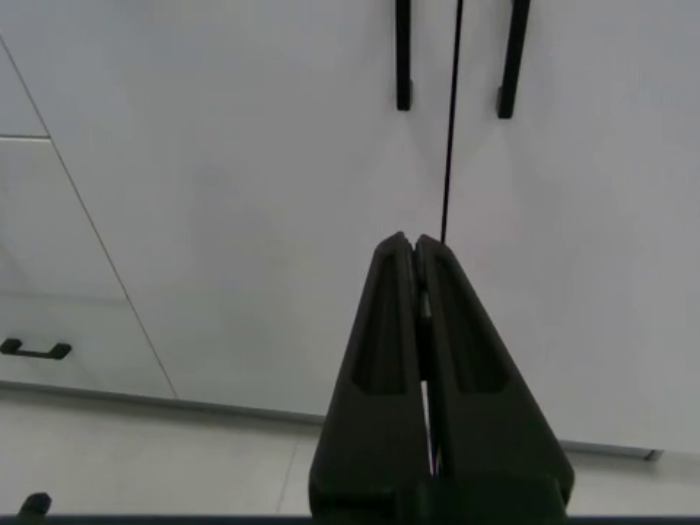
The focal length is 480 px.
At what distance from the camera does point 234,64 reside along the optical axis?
38.0 cm

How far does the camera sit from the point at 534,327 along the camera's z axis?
19.23 inches

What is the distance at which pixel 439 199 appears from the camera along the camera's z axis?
414 mm

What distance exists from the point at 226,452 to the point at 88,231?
414 millimetres

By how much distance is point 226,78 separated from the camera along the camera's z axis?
388 millimetres

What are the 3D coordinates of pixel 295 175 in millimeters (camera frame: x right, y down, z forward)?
(-48, -77, 432)

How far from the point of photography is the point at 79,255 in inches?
22.38

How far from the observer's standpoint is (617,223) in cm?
39.5

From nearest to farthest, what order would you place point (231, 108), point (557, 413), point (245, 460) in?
point (231, 108) → point (557, 413) → point (245, 460)

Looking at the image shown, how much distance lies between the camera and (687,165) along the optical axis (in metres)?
0.352

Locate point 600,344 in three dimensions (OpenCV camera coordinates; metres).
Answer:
(0.264, 0.087, 0.487)

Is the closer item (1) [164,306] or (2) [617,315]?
(2) [617,315]

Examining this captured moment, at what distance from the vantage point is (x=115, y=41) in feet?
1.284

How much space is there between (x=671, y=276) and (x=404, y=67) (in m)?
0.309

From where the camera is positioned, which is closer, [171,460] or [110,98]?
[110,98]

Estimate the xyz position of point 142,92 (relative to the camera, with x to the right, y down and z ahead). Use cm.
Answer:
(-17.5, -14.4, 41.5)

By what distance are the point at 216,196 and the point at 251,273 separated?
0.096 metres

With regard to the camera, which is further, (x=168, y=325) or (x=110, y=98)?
(x=168, y=325)

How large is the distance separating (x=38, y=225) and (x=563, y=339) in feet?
1.923

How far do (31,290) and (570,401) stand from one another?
2.250ft

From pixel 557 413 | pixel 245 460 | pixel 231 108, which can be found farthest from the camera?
pixel 245 460

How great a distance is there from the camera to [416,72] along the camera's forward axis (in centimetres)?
34.9

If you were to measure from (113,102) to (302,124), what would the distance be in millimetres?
171
